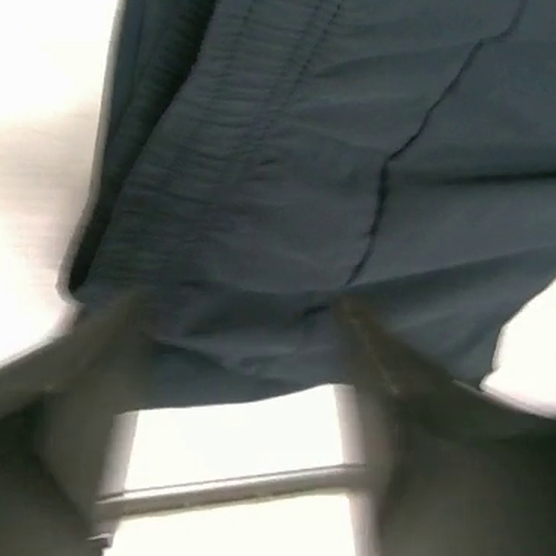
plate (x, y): not found
